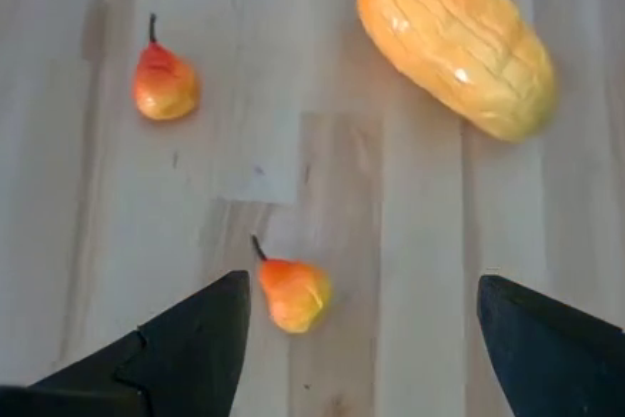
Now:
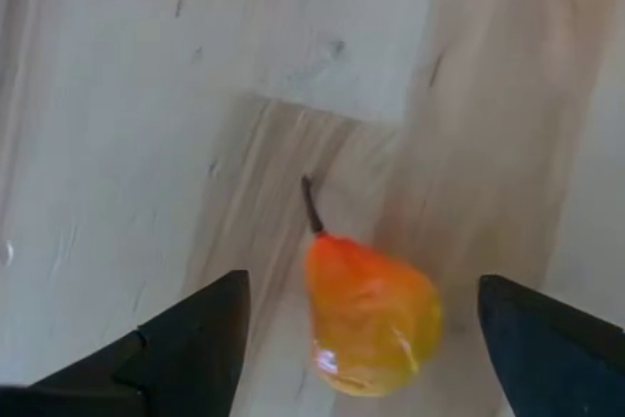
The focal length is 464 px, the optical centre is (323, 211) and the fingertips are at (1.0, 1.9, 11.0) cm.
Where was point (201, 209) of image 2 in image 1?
[200, 260]
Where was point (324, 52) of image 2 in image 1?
[252, 173]
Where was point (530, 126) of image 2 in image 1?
[357, 196]
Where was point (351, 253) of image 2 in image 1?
[283, 265]
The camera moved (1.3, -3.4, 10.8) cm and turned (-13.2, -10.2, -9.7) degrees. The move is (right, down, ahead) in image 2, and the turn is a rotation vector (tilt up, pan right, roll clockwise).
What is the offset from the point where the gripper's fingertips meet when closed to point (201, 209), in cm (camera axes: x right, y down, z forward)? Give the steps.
Same point in image 1: (200, 260)
Lens distortion: small
With the camera's turn undone = (200, 260) rotated by (13.2, 10.2, 9.7) degrees = (287, 139)
Parallax in x = 287 - 201 = 86 px
Pixels from centre = 287 - 323 = -36 px
Depth = (focal length * move right - pixels from centre * move ahead) / parallax = (464 * 1.3 - (-36) * 10.8) / 86 = (603.2 - (-388.8)) / 86 = 992 / 86 = 11.5 cm
Right of the camera = (x - centre x) * depth / focal length = (201 - 323) * 11.5 / 464 = -3.0 cm
Down from the camera = (y - centre y) * depth / focal length = (209 - 211) * 11.5 / 464 = 0.0 cm
From the fingertips = (right, down, depth) - fingertips = (-3.0, 0.0, 11.5) - (1.0, 1.9, 11.0) = (-4.0, -1.9, 0.5) cm
Would the fingertips close on that exact spot? maybe
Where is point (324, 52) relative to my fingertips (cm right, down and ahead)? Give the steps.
Same point in image 1: (252, 173)
Lens distortion: small
With the camera's turn undone = (252, 173) rotated by (13.2, 10.2, 9.7) degrees = (351, 58)
Parallax in x = 351 - 324 = 27 px
Pixels from centre = 351 - 323 = 28 px
Depth = (focal length * move right - pixels from centre * move ahead) / parallax = (464 * 1.3 - 28 * 10.8) / 27 = (603.2 - 302.4) / 27 = 300.8 / 27 = 11.1 cm
Right of the camera = (x - centre x) * depth / focal length = (324 - 323) * 11.1 / 464 = 0.0 cm
Down from the camera = (y - centre y) * depth / focal length = (52 - 211) * 11.1 / 464 = -3.8 cm
From the fingertips = (right, down, depth) - fingertips = (0.0, -3.8, 11.1) - (1.0, 1.9, 11.0) = (-1.0, -5.7, 0.1) cm
Would the fingertips close on that exact spot? no
